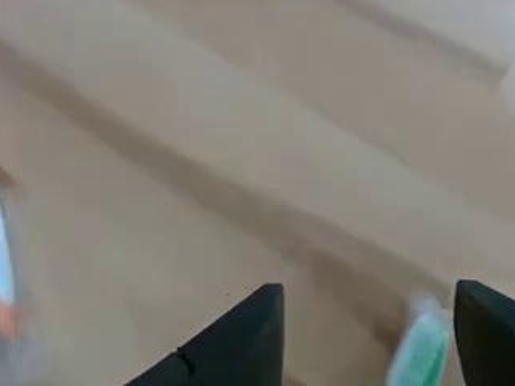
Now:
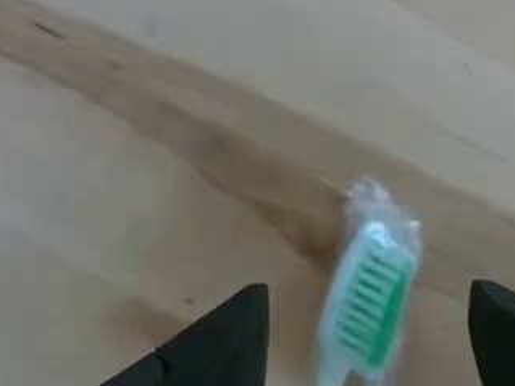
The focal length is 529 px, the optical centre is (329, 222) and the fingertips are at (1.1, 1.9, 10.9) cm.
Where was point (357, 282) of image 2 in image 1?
[412, 351]
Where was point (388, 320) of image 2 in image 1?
[431, 378]
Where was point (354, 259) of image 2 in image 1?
[411, 337]
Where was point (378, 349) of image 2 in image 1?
out of view
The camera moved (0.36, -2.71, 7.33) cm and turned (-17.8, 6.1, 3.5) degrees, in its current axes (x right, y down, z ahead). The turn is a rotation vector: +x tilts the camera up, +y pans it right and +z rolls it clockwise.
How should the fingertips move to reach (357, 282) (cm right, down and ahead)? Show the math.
Same point in image 1: (412, 351)
Lens distortion: small
Without the rotation = (412, 351) rotated by (17.8, -6.1, -3.5) degrees = (356, 180)
Disparity in y = 180 - 282 = -102 px
Pixels from centre = 180 - 222 = -42 px
Depth = (focal length · move down - pixels from centre · move ahead) / disparity = (529 · (-2.71) - (-42) · 7.33) / (-102) = (-1433.59 - (-307.86)) / (-102) = -1125.73 / (-102) = 11.0 cm
Right of the camera = (x - centre x) · depth / focal length = (357 - 329) · 11.0 / 529 = 0.6 cm
Down from the camera = (y - centre y) · depth / focal length = (282 - 222) · 11.0 / 529 = 1.2 cm
Offset = (right, down, depth) - fingertips = (0.6, 1.2, 11.0) - (1.1, 1.9, 10.9) = (-0.5, -0.7, 0.1) cm
Between the fingers? yes
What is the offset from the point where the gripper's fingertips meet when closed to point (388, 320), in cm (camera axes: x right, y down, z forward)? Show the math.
Same point in image 1: (431, 378)
Lens distortion: small
Without the rotation = (431, 378) rotated by (17.8, -6.1, -3.5) degrees = (374, 204)
Disparity in y = 204 - 320 = -116 px
Pixels from centre = 204 - 222 = -18 px
Depth = (focal length · move down - pixels from centre · move ahead) / disparity = (529 · (-2.71) - (-18) · 7.33) / (-116) = (-1433.59 - (-131.94)) / (-116) = -1301.65 / (-116) = 11.2 cm
Right of the camera = (x - centre x) · depth / focal length = (388 - 329) · 11.2 / 529 = 1.2 cm
Down from the camera = (y - centre y) · depth / focal length = (320 - 222) · 11.2 / 529 = 2.1 cm
Offset = (right, down, depth) - fingertips = (1.2, 2.1, 11.2) - (1.1, 1.9, 10.9) = (0.1, 0.2, 0.3) cm
Between the fingers? yes
